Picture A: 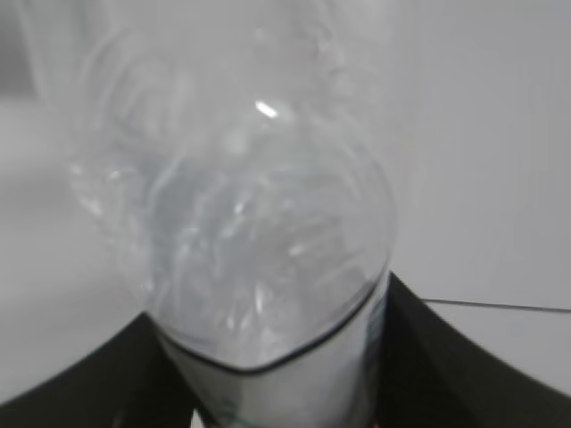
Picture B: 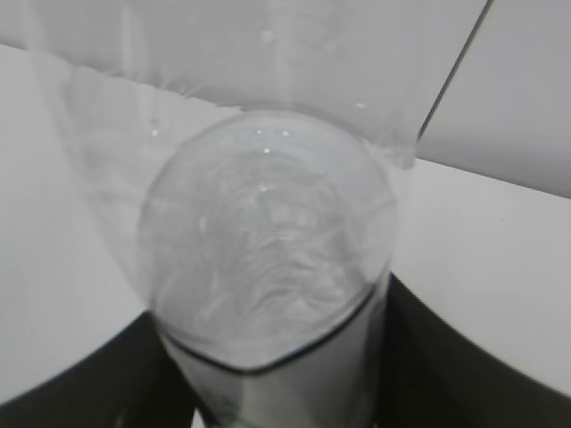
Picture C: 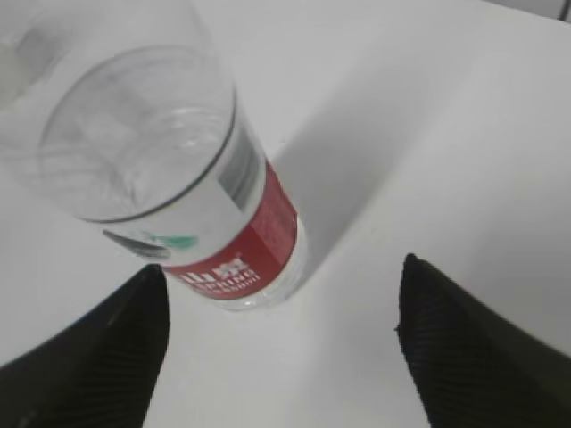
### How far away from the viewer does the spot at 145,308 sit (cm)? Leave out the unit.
10.2

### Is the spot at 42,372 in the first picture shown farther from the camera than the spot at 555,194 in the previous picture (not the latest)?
no

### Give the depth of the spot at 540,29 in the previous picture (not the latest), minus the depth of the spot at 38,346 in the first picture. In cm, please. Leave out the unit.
4.8

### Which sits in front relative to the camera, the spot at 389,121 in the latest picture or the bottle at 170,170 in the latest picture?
bottle at 170,170 in the latest picture

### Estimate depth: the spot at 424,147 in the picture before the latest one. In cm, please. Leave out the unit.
35.8

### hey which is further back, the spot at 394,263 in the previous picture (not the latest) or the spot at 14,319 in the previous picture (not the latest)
spot at 394,263 in the previous picture (not the latest)

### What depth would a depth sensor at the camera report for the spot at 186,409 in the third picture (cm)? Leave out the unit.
20.8

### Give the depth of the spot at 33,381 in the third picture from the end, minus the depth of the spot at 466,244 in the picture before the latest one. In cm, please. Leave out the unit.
-9.0

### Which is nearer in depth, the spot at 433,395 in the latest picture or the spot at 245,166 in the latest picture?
spot at 433,395 in the latest picture

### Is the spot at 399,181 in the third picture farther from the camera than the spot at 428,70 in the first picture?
no

